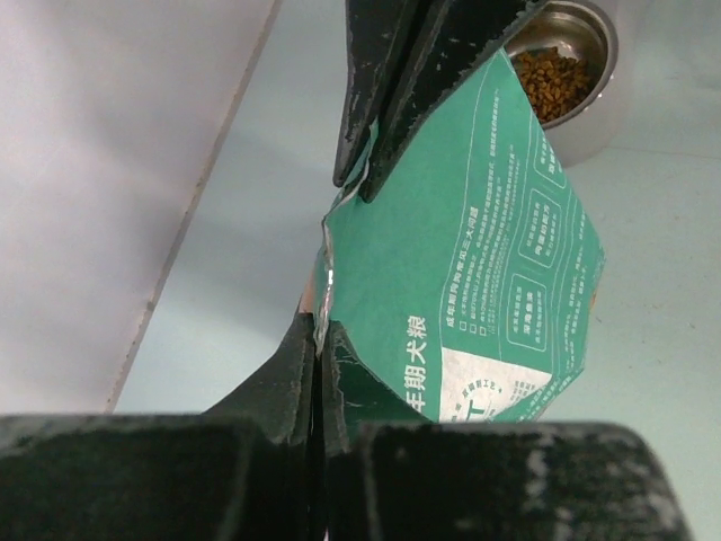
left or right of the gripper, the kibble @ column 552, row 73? right
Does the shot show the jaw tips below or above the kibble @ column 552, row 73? below
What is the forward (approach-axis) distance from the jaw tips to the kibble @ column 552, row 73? 0.33 m
